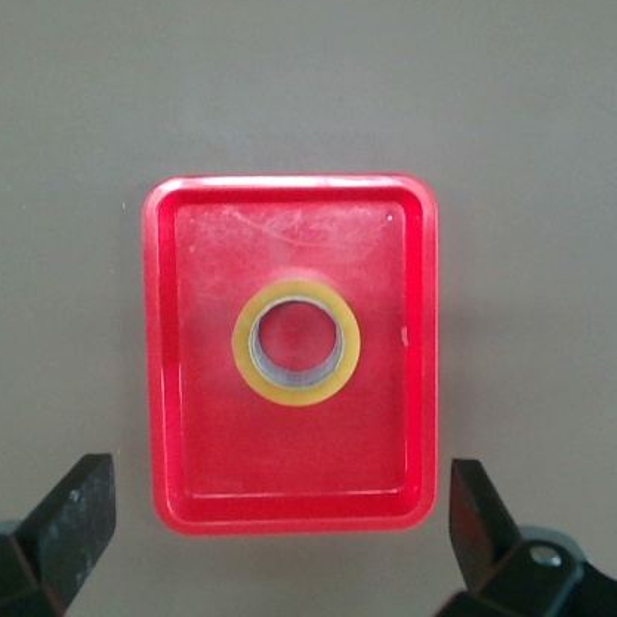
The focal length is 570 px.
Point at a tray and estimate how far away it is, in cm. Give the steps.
Pixel: (292, 505)
Opposite edges: (289, 176), (292, 532)
Size in pixels = sqrt((292 - 289)^2 + (532 - 176)^2) = 356 px
Physical size ≈ 33.2 cm
Depth = focal length * physical size / size in pixels = 570 * 33.2 / 356 = 53.2 cm
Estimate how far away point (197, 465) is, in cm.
55.4
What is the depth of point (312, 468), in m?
0.558
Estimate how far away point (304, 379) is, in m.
0.524
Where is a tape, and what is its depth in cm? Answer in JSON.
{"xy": [296, 342], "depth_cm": 55.1}
